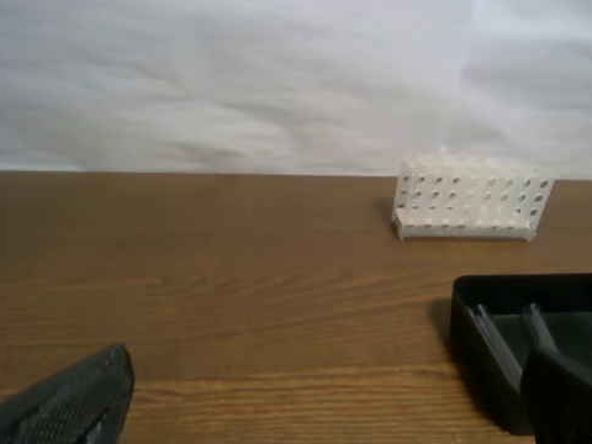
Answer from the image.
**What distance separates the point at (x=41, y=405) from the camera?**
7.2 centimeters from the camera.

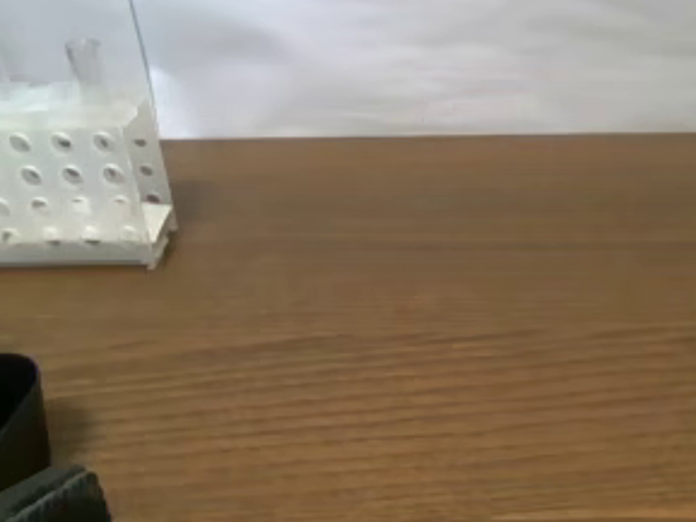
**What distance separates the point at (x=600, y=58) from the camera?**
58.0 centimeters from the camera.

